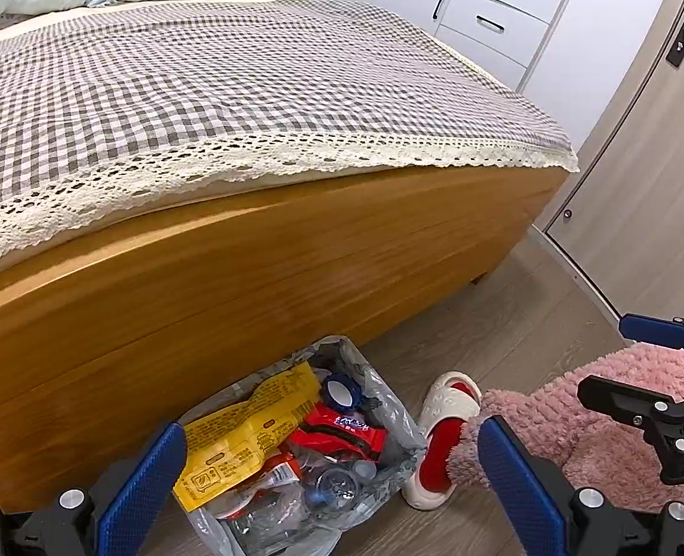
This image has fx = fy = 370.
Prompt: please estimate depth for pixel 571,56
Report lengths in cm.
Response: 86.9 centimetres

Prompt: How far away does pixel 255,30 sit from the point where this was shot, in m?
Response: 0.512 metres

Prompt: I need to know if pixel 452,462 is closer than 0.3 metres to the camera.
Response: nope

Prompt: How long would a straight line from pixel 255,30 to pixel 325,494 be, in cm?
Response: 69.9 centimetres

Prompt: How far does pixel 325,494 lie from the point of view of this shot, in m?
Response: 0.349 metres

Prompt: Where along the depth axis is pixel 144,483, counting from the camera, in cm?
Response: 7.5 centimetres

